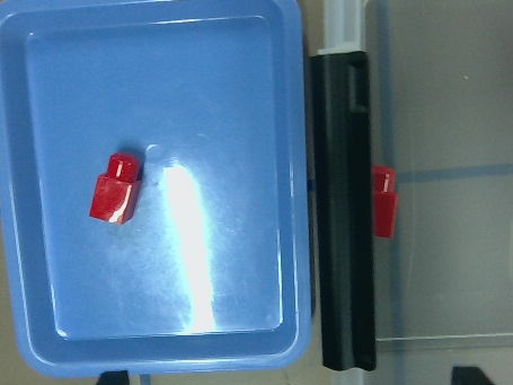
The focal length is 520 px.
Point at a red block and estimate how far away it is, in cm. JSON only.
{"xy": [116, 186], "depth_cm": 43.7}
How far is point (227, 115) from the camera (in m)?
0.456
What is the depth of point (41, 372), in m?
0.468
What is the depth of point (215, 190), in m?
0.466
